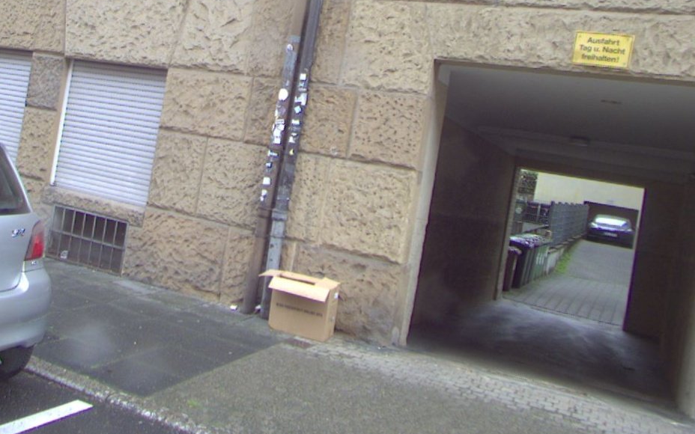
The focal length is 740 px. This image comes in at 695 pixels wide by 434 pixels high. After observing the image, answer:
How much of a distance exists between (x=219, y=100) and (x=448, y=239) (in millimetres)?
4722

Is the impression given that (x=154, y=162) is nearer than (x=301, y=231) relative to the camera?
No

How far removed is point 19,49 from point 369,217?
460 centimetres

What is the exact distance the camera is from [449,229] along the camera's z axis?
1067cm

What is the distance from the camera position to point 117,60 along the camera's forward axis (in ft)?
24.4

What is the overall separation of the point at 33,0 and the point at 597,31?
5.85 m

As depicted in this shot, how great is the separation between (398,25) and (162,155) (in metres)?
2.61

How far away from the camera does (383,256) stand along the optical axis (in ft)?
21.3

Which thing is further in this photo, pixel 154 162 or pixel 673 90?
pixel 154 162

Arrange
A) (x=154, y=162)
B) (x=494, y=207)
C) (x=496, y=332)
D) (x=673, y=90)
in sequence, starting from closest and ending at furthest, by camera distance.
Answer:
(x=673, y=90) → (x=154, y=162) → (x=496, y=332) → (x=494, y=207)

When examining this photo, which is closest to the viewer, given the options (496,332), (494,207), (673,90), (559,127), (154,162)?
(673,90)

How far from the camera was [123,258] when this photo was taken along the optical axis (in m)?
7.42

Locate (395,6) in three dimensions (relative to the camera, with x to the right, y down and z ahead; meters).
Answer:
(0.41, -1.75, 6.43)

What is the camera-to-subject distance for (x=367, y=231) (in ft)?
21.4

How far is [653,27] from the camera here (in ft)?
19.1

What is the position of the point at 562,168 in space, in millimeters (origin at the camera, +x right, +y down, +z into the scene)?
(3993, -923, 15066)

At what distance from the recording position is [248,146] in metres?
6.91

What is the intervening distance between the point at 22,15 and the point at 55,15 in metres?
0.54

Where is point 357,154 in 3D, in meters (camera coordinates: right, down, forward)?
(0.07, -0.52, 6.54)

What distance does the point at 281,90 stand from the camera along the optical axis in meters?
6.65

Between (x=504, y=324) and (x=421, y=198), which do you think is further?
(x=504, y=324)

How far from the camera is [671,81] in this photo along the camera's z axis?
5.83 metres

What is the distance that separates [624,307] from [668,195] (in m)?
3.90
